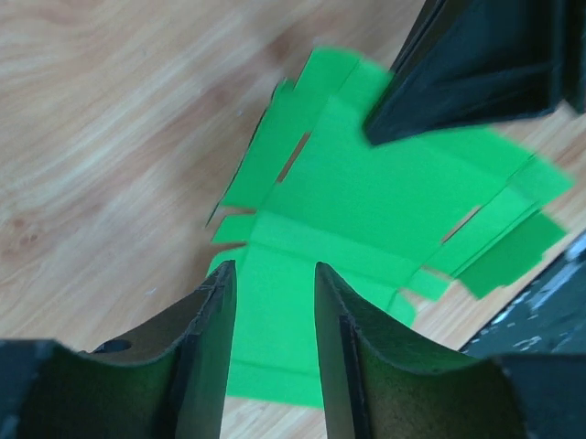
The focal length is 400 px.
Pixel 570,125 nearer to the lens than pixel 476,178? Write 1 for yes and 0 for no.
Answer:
0
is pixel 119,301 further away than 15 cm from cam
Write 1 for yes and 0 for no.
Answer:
1
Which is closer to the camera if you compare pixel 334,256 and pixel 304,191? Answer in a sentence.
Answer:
Pixel 304,191 is the nearer one.
